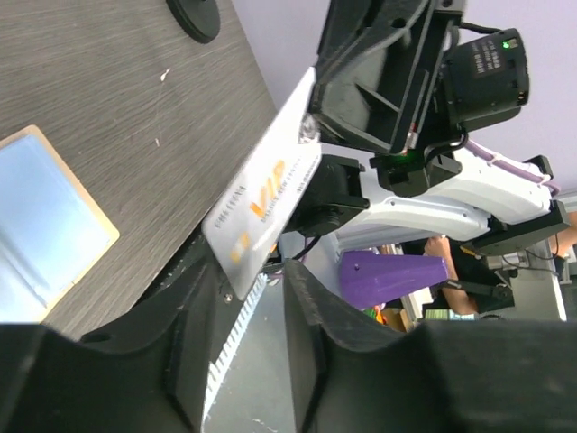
Prompt: Point 20,271 closer than point 560,52?
Response: yes

Prompt: Compare point 169,313 with point 566,57: which one is closer to the camera?
Response: point 169,313

Prompt: Depth ordering question: point 488,105 in front of point 146,58 relative to the camera?
Response: yes

Prompt: What is the true 3D distance from point 566,57 to point 134,205 (cm)? A rough figure will do.
Response: 66 cm

Prompt: What's the distance to point 134,205 from the camera position (cm)? A rough figure will do.
Response: 34 cm

Prompt: Give the 3D distance separating point 146,58 and point 488,105. Answer in cm. A rough figure will do.
Response: 32 cm

Prompt: Not the pixel distance, the real one: how far is point 560,52 from point 20,271 (cm)? A rough figure will do.
Response: 74 cm

